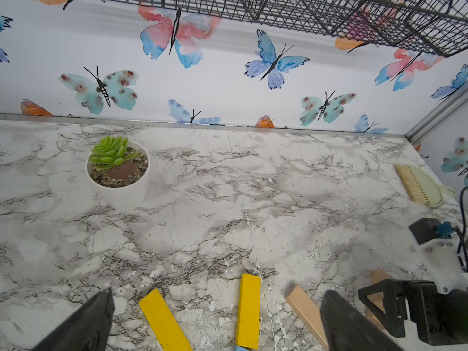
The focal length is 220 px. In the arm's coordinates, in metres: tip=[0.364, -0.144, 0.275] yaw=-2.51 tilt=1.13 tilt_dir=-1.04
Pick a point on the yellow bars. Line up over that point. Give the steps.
Yellow bars: pixel (164, 325)
Where the gripper would land: (174, 335)
Gap right in the picture ≈ -0.015 m
Gap up in the picture ≈ 0.011 m
Picture right, in the arm's axes = (cos(yaw), sin(yaw)) = (cos(-2.51), sin(-2.51)) = (-0.807, -0.590)
Picture up, in the arm's axes = (-sin(yaw), cos(yaw)) = (0.590, -0.807)
Move = gap right * picture right + gap up * picture up = -0.015 * (-0.807, -0.590) + 0.011 * (0.590, -0.807) = (0.019, 0.000) m
New position = tip + move = (0.364, -0.144) + (0.019, 0.000) = (0.383, -0.144) m
Distance to move = sqrt(0.019^2 + 0.000^2) = 0.019 m
Lined up to begin with (within 0.02 m)? 0.019 < 0.02, so yes
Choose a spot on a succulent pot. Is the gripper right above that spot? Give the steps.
Succulent pot: pixel (118, 171)
Where the gripper would land: (174, 335)
Gap right in the picture ≈ -0.108 m
Gap up in the picture ≈ 0.187 m
Picture right, in the arm's axes = (cos(yaw), sin(yaw)) = (cos(-2.51), sin(-2.51)) = (-0.807, -0.590)
Picture up, in the arm's axes = (-sin(yaw), cos(yaw)) = (0.590, -0.807)
Move = gap right * picture right + gap up * picture up = -0.108 * (-0.807, -0.590) + 0.187 * (0.590, -0.807) = (0.197, -0.087) m
New position = tip + move = (0.364, -0.144) + (0.197, -0.087) = (0.561, -0.231) m
Distance to move = sqrt(0.197^2 + (-0.087)^2) = 0.215 m
Lined up (within 0.02 m)? 0.215 >= 0.02, so no
